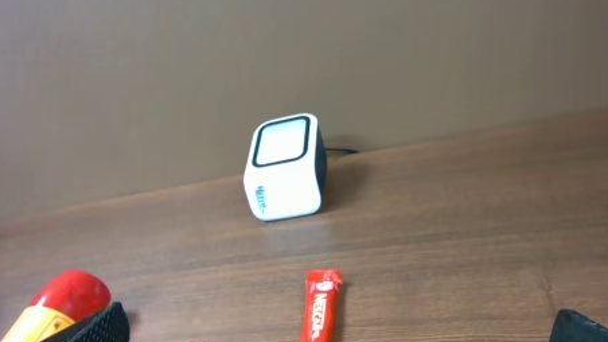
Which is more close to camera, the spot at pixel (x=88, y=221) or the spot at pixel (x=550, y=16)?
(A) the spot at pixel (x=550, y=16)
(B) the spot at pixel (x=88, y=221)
A
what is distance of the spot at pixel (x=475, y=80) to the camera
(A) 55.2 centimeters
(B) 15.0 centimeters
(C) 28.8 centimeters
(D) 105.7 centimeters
A
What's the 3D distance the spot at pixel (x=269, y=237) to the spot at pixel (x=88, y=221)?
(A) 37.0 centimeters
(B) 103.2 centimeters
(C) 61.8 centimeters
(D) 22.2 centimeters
A
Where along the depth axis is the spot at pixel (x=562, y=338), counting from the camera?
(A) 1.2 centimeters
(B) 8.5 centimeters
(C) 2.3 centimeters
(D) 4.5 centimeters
B
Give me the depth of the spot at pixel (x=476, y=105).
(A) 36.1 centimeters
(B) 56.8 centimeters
B
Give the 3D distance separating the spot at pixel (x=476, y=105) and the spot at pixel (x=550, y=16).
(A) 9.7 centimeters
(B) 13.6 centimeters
B
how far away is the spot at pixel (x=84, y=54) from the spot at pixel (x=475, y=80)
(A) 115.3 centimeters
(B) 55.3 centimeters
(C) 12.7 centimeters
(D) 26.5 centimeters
B
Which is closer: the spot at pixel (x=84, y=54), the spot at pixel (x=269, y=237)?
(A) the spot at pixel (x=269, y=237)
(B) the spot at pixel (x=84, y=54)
A
